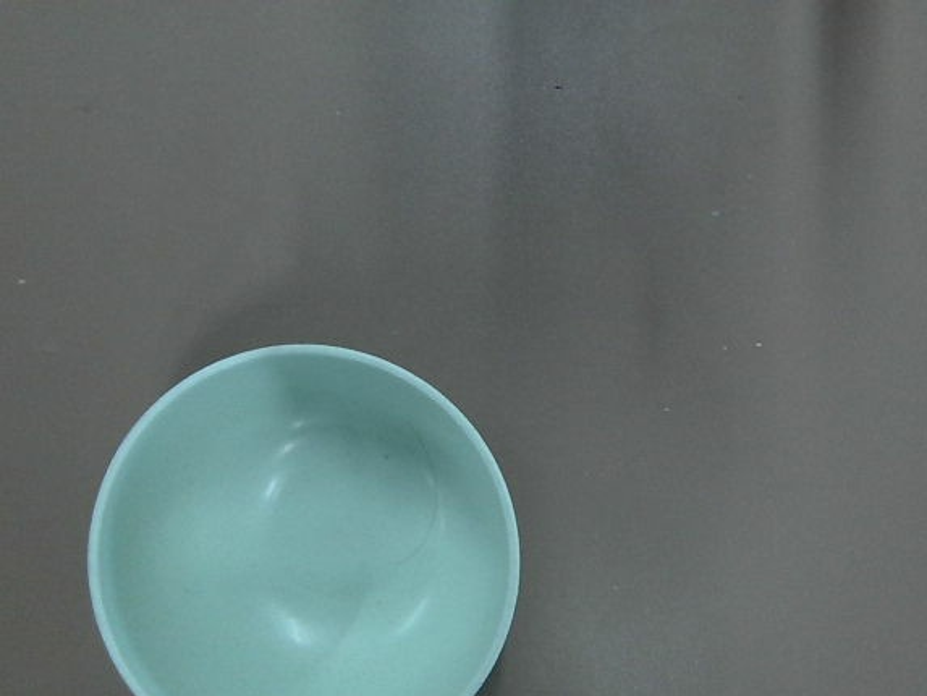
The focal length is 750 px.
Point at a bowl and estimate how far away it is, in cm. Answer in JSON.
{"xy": [303, 530], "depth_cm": 28.4}
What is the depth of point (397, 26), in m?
0.290
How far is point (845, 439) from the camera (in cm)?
28.8
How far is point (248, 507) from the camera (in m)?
0.281
